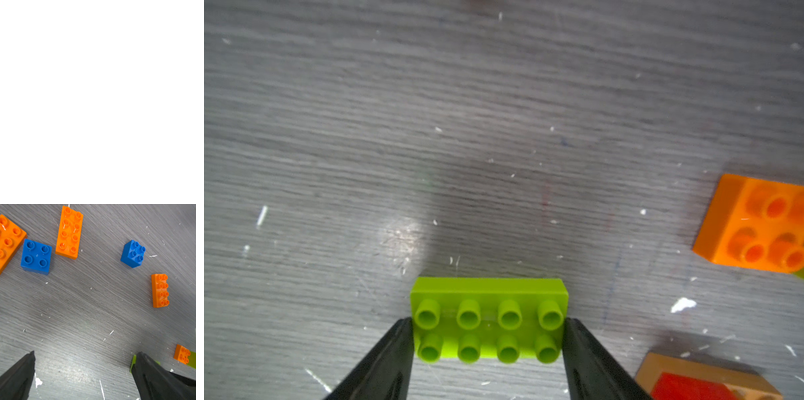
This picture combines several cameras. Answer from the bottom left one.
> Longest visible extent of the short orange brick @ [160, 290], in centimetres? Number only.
6.1
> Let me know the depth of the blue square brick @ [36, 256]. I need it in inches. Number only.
5.2
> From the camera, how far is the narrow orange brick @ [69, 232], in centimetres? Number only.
15.5
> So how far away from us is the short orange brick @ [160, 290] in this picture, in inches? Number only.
8.7
